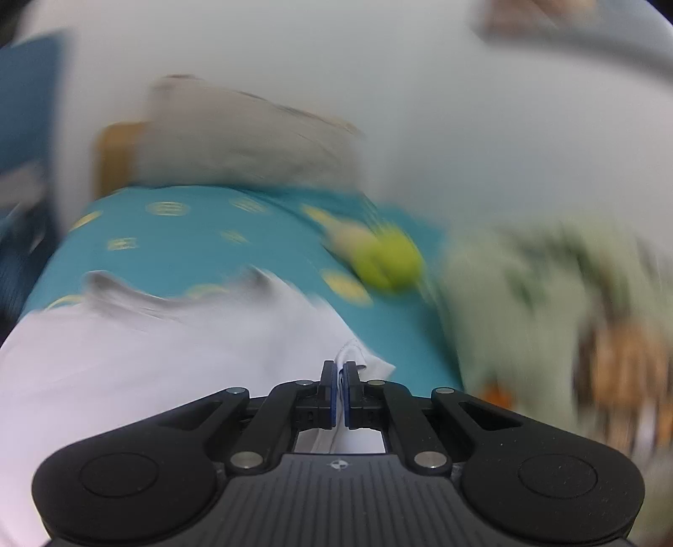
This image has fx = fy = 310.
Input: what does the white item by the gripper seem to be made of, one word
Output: Fabric
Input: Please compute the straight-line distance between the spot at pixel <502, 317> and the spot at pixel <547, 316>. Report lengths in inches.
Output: About 1.9 inches.
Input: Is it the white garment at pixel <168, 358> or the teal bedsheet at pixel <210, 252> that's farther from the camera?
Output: The teal bedsheet is further away.
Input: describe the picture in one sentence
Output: A black two-jaw gripper is at a white garment lying on a teal bed with yellow markings, with a pillow at the back and a blurry pale green item on the right.
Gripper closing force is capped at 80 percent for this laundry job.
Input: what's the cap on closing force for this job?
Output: Closing force is capped at 80 percent.
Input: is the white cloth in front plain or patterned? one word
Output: Plain
